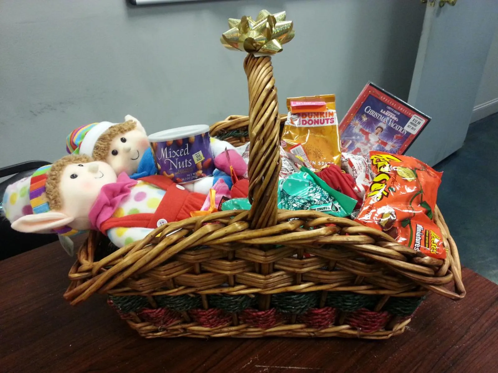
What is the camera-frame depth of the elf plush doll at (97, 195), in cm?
52.3
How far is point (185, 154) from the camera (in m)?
0.598
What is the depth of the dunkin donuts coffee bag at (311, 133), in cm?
71.9
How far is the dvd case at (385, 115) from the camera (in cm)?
72.5
